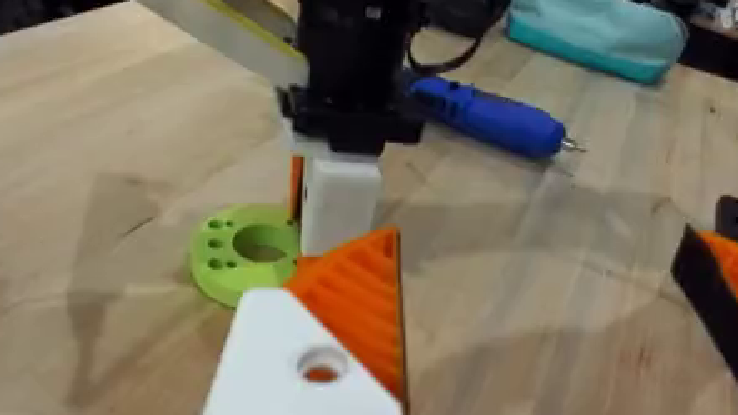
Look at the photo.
How far back from the lens is the point at (132, 104)? No need to be exact. Say it as you would aloud. fifty-five centimetres
Can you measure the point at (132, 104) to the point at (490, 210)? No need to be exact. Say it as you would aloud. thirty-three centimetres
Is it the case that the point at (284, 107) is closer to the camera than the point at (490, 210)? (yes/no) yes
